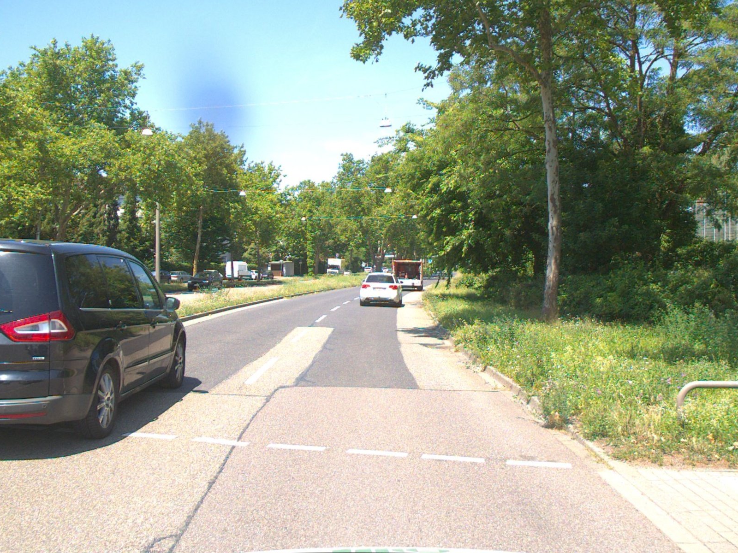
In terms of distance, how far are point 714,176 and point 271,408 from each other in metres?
17.2

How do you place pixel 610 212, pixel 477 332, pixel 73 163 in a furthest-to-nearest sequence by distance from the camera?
pixel 73 163 > pixel 610 212 > pixel 477 332

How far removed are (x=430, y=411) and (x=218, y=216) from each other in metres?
67.3

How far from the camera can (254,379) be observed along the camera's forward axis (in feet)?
32.6

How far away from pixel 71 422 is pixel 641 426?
15.2ft

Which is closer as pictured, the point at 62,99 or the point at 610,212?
the point at 610,212

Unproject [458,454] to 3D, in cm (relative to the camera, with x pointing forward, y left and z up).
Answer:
(601, -71, -137)

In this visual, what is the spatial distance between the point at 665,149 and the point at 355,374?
16.1 meters

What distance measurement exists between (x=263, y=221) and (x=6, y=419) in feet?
234

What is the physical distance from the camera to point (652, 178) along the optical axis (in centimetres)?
2072

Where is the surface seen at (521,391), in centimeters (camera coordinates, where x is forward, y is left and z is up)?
(922, -188, -135)

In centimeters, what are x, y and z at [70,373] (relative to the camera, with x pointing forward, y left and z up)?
(570, 231, -71)

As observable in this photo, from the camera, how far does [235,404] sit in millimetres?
8087

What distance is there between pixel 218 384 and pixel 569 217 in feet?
49.9

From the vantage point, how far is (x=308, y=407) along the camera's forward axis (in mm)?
7891

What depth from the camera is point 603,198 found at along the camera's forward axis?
69.3ft

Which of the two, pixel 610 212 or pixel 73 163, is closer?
pixel 610 212

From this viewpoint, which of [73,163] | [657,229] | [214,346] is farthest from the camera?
[73,163]

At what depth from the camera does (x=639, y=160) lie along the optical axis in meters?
21.8

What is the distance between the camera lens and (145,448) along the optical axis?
5980mm

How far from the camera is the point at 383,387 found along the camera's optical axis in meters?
9.32

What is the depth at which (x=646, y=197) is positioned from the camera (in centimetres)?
2100

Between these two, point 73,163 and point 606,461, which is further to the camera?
point 73,163
